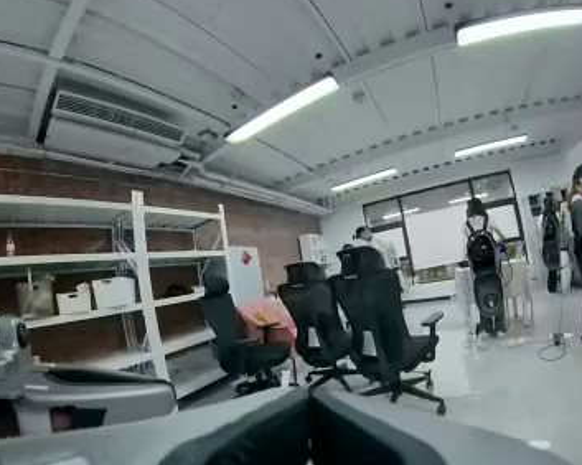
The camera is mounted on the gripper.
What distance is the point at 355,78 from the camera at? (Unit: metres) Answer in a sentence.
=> The photo places the point at 355,78 at a depth of 2.07 m.
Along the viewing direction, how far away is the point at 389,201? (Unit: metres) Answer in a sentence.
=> The point at 389,201 appears at a camera distance of 4.99 m.
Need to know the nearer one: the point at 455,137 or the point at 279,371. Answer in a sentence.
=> Looking at the point at 455,137 and the point at 279,371, the camera sits closer to the point at 279,371.
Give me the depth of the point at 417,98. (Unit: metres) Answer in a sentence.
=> Looking through the camera, the point at 417,98 is about 2.70 m away.
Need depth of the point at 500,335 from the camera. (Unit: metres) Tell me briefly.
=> The point at 500,335 is at a depth of 2.09 m.
